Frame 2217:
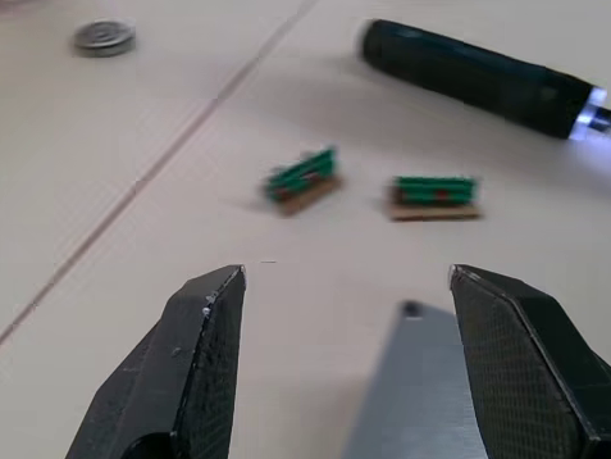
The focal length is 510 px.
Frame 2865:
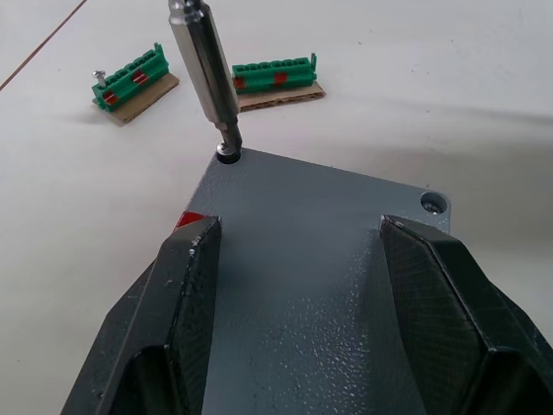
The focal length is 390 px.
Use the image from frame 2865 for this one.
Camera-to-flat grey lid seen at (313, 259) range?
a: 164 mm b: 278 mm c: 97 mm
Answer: c
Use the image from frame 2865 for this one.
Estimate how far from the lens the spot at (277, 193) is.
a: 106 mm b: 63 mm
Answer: a
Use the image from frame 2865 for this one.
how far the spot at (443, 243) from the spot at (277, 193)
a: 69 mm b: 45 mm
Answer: b
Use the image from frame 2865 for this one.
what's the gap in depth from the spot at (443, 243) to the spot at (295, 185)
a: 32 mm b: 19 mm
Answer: a
